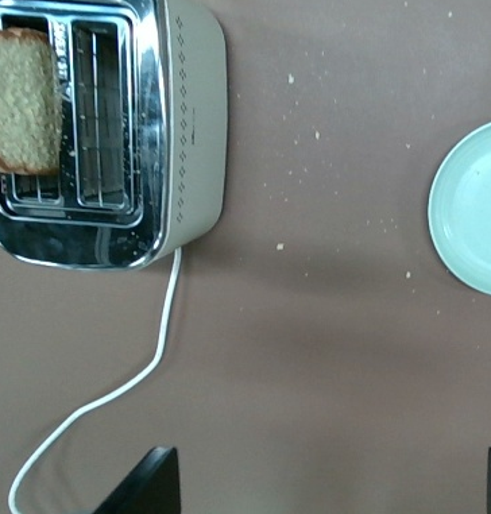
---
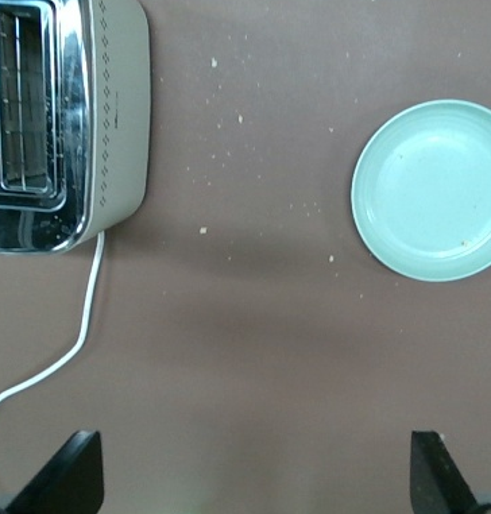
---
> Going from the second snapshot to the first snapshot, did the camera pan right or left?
Left.
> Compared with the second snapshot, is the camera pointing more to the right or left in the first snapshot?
Left.
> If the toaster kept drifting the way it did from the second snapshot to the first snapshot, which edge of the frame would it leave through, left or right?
Right.
